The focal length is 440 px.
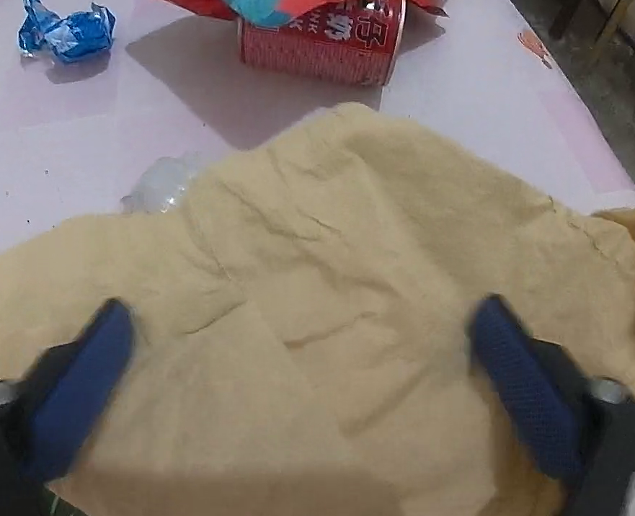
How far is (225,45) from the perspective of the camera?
0.257 m

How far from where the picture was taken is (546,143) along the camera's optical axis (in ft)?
0.832

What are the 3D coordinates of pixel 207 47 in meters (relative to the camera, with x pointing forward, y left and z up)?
(0.254, 0.071, 0.133)

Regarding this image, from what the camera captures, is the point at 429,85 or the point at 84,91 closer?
the point at 84,91

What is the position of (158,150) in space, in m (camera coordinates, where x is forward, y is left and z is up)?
(0.214, 0.083, 0.054)

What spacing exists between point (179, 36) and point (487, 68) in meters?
0.218

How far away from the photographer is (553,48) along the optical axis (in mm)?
1139

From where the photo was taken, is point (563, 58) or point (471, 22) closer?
point (471, 22)

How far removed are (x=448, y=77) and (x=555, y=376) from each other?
9.48 inches

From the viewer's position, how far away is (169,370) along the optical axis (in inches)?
4.68

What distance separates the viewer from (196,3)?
19.6cm

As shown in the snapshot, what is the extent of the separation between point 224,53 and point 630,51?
1718 millimetres

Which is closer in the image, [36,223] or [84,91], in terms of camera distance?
[36,223]

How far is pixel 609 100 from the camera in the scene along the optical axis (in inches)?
42.00

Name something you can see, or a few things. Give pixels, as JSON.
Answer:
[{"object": "crumpled tan paper sheet", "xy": [339, 300]}]

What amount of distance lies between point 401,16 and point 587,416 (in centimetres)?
21.0

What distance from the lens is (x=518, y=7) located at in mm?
1223

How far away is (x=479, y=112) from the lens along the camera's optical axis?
258mm
